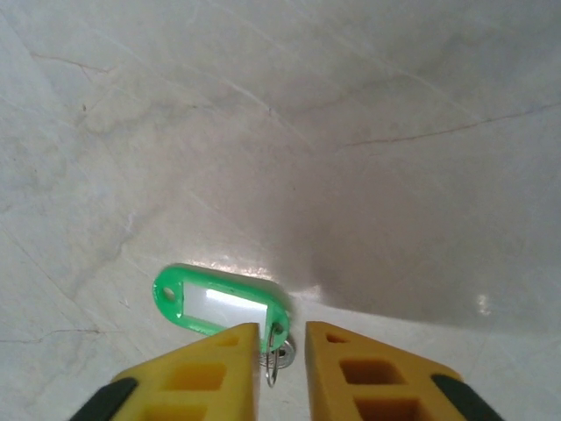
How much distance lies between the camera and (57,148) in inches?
4.37

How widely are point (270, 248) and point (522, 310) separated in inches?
2.68

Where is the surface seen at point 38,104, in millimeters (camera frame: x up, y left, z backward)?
(33, 75, -107)

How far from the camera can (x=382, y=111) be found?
0.263ft

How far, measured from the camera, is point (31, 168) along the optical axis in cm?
11.7

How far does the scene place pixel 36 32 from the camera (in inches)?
3.87

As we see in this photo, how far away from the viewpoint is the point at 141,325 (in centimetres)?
13.0

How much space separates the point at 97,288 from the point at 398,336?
0.353 ft

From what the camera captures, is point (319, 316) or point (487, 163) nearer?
point (487, 163)

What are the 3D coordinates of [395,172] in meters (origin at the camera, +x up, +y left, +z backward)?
(0.010, -0.029, -0.084)

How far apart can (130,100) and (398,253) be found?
0.281 ft

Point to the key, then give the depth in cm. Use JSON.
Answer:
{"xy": [223, 304], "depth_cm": 11.4}

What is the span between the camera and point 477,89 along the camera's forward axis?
7.3 cm

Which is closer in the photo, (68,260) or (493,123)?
(493,123)

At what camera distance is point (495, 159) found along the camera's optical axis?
77 millimetres

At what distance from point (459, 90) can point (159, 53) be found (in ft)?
0.243

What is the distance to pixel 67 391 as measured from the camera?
16.1cm

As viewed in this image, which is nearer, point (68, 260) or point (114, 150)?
point (114, 150)
